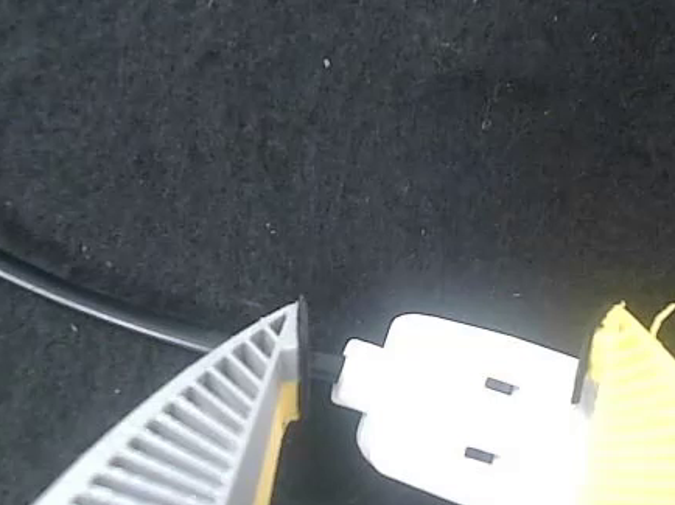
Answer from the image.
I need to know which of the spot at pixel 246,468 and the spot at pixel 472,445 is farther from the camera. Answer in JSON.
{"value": "spot at pixel 472,445"}
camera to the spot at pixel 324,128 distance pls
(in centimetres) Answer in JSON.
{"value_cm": 15.2}
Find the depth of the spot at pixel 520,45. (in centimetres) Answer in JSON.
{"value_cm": 15.3}
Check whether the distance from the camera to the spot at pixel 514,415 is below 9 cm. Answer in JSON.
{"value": false}
